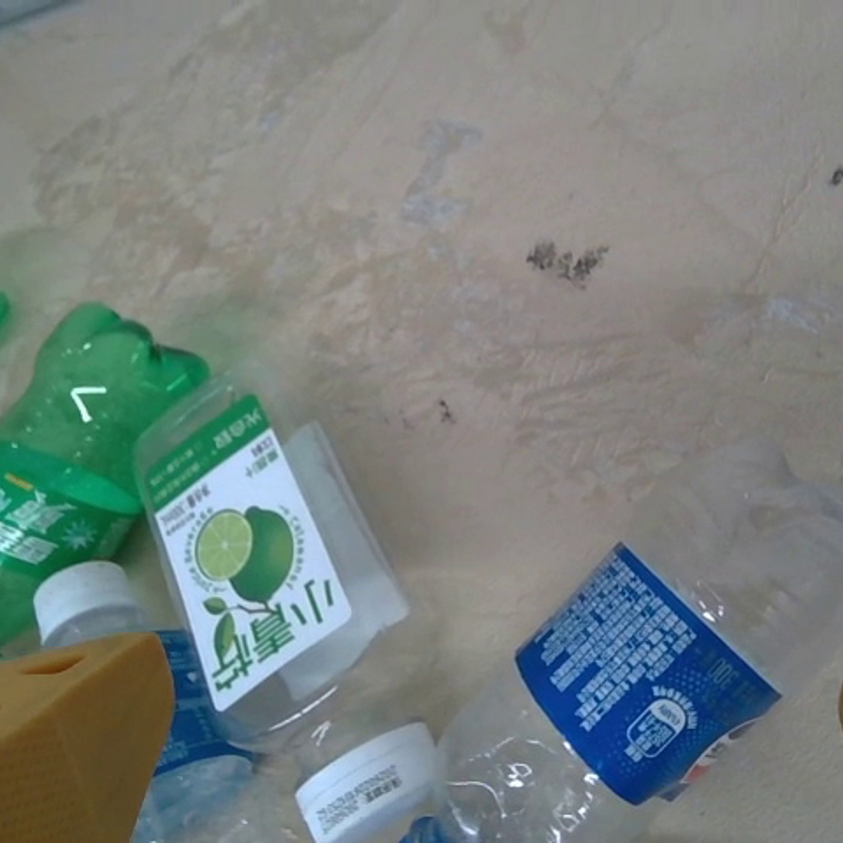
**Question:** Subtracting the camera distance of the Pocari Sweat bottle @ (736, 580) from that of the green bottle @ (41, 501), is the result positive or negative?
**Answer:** positive

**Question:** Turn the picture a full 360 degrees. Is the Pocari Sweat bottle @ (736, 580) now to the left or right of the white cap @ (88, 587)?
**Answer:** right

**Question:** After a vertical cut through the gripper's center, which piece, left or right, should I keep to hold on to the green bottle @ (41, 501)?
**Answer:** left

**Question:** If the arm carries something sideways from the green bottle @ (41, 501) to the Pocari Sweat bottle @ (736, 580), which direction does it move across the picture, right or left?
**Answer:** right

